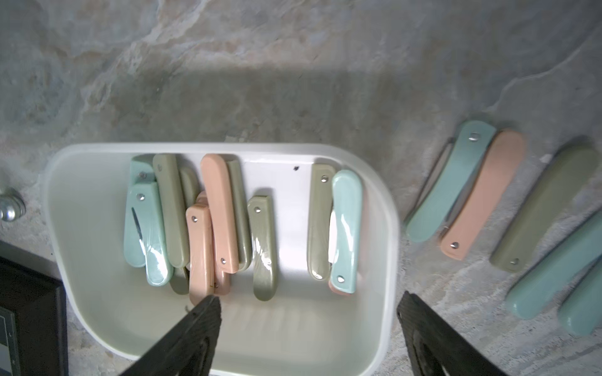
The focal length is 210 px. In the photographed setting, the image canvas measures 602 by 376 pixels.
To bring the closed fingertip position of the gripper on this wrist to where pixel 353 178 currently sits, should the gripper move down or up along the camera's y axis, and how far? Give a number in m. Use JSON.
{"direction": "up", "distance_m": 0.056}

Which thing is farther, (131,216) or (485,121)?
(131,216)

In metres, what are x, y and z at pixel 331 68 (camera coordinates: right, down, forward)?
(0.020, -0.083, 0.161)

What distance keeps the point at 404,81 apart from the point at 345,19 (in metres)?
0.059

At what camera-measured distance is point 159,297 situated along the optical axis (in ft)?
0.678

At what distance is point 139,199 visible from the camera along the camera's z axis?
18.3cm

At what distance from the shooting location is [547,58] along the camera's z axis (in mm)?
143

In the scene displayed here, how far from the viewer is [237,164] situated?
18.4 centimetres

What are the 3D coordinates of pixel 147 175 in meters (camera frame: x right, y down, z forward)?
(-0.139, -0.009, 0.185)

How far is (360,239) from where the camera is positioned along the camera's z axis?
0.169 meters

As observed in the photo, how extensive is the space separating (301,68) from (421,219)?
0.149m

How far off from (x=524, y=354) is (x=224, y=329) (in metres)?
0.284

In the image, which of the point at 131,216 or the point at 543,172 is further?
the point at 131,216

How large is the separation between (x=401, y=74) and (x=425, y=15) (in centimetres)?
3.6

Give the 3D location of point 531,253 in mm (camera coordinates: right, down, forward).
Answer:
(178, 49, 166)

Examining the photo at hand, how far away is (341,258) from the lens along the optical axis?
17.1cm

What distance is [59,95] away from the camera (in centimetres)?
19.2

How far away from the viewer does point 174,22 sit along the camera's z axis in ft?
0.543

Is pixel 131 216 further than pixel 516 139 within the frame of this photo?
Yes

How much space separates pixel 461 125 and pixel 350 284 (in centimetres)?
14.4

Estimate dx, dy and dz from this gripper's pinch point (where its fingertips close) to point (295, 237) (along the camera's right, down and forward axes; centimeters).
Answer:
(-0.9, -0.6, 9.9)

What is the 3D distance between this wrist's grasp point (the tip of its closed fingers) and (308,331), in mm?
113

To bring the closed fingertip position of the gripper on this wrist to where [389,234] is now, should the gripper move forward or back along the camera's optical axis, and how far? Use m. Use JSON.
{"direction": "forward", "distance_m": 0.024}

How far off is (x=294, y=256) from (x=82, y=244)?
0.192 meters

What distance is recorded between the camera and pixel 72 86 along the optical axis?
0.188 m
